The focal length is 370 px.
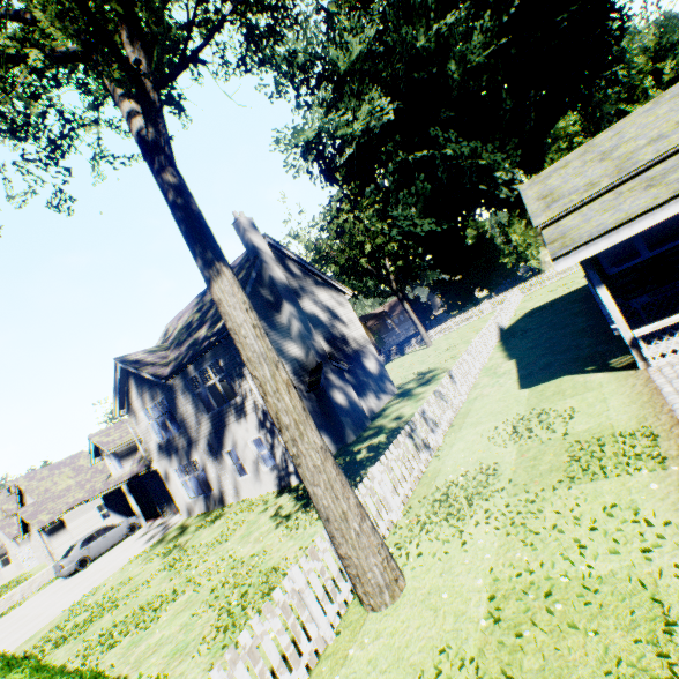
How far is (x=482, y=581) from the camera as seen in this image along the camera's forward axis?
212 inches

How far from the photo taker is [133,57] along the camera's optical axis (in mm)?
6492

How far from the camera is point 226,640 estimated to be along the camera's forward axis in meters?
7.37

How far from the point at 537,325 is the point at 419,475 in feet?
48.4

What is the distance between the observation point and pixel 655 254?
1095cm

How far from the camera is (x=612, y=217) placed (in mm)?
8774

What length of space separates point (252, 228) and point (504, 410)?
1431 cm

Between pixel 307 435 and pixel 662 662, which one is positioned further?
pixel 307 435

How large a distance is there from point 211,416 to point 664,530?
638 inches

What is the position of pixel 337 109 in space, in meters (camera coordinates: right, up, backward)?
(-0.21, 23.07, -37.24)

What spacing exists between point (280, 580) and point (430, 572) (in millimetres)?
3950

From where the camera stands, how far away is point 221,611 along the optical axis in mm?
8502

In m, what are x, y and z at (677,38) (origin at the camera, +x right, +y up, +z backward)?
(45.29, 40.32, -49.37)

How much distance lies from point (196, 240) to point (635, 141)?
571 inches

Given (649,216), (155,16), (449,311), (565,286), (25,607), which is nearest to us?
(155,16)

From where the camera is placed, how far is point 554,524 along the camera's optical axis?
561cm

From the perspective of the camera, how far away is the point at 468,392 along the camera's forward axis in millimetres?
14770

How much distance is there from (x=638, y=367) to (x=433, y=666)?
8591mm

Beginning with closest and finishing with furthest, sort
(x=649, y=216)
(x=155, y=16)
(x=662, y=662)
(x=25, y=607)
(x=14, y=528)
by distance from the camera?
(x=662, y=662) < (x=155, y=16) < (x=649, y=216) < (x=25, y=607) < (x=14, y=528)

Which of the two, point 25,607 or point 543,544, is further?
point 25,607

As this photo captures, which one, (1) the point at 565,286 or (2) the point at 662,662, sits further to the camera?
(1) the point at 565,286

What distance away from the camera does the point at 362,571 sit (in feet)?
19.4

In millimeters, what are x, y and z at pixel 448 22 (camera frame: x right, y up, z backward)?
(8751, 25462, -29806)
